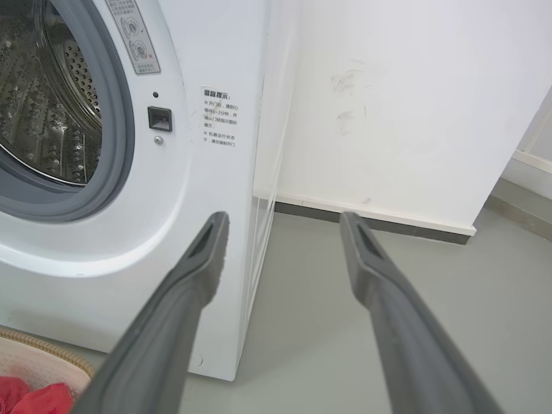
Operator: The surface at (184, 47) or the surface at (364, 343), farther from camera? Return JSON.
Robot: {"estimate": "surface at (364, 343)"}
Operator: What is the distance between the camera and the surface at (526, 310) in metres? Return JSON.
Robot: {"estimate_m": 0.754}
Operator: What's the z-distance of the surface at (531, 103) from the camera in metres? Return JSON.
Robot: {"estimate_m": 0.729}
